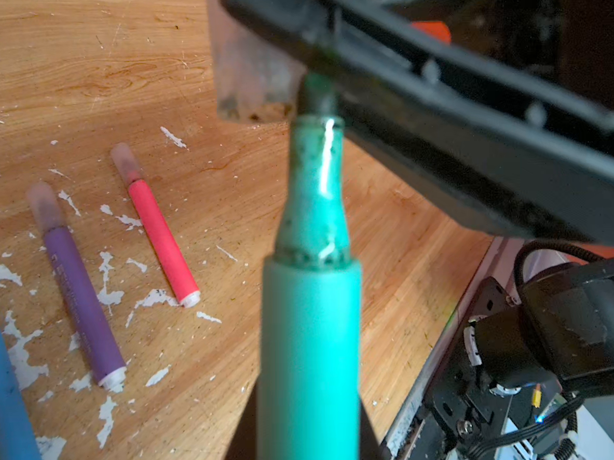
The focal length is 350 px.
* **the spot at pixel column 7, row 314 depth (inches):** 8
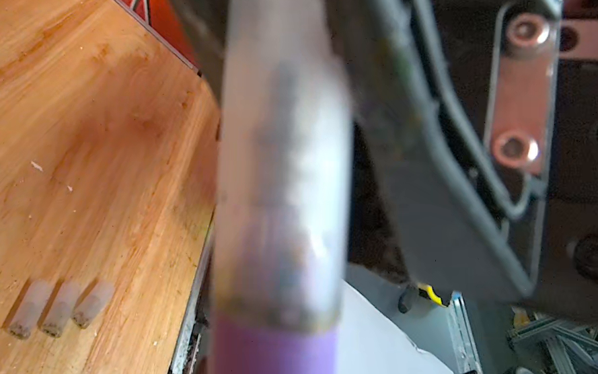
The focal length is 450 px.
* **the spot at pixel column 423, row 259 depth (inches):** 3
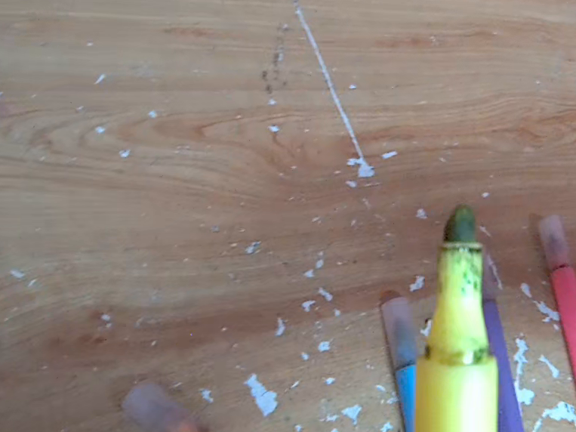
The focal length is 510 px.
* **the spot at pixel column 443, row 8 depth (inches):** 16
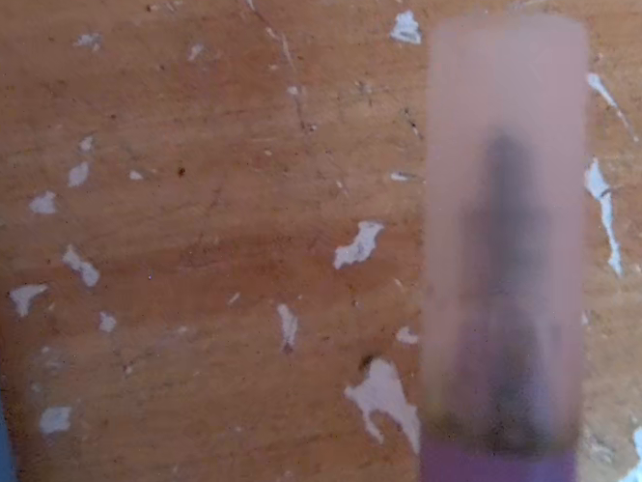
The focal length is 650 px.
* **the spot at pixel column 105, row 367 depth (inches):** 6
